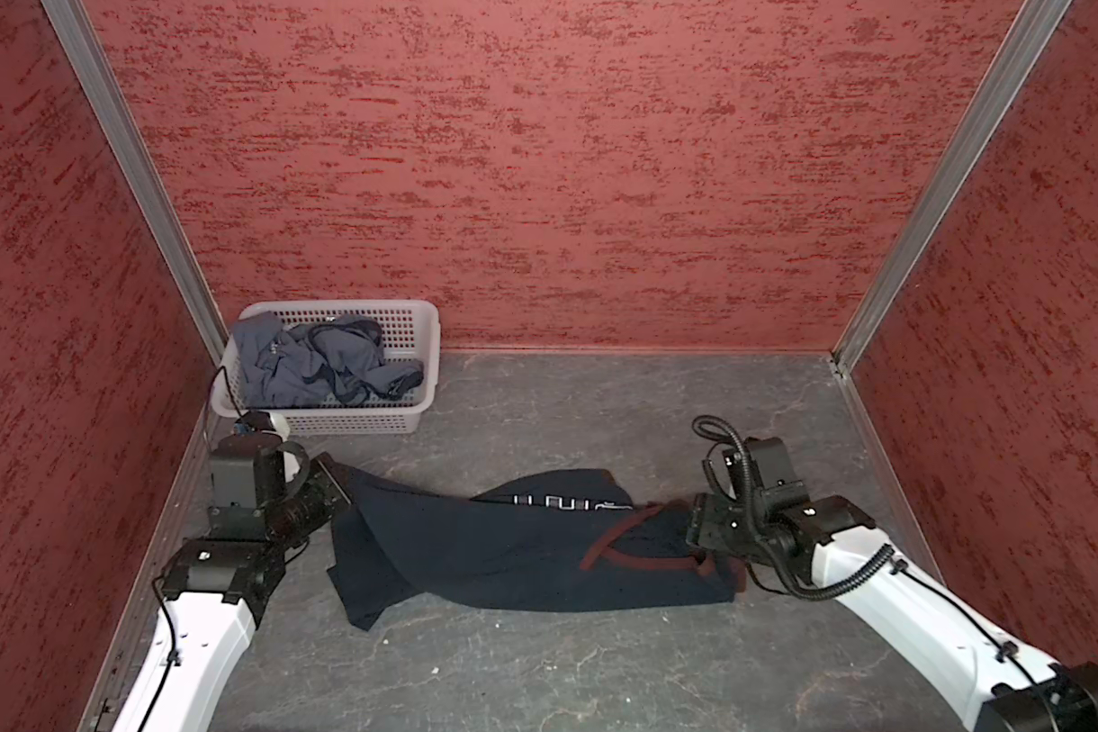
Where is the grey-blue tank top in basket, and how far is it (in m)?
(279, 360), 1.108 m
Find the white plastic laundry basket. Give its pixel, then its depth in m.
(410, 329), 1.204 m
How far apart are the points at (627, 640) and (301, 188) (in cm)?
82.5
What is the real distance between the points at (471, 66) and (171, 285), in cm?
62.5
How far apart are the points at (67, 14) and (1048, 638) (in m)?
1.437
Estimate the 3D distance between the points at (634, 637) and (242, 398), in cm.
72.3
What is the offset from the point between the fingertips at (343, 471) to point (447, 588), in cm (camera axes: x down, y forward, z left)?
17.4, 11.1, -11.9
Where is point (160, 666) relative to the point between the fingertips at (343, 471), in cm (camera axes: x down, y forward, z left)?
11.4, -33.2, 5.0
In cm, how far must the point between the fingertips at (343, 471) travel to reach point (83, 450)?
36.7
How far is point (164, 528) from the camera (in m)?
1.046
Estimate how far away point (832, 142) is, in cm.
95.4
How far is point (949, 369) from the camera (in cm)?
100.6
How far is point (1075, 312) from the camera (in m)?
0.783
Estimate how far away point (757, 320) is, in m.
1.207
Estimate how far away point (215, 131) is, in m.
0.943
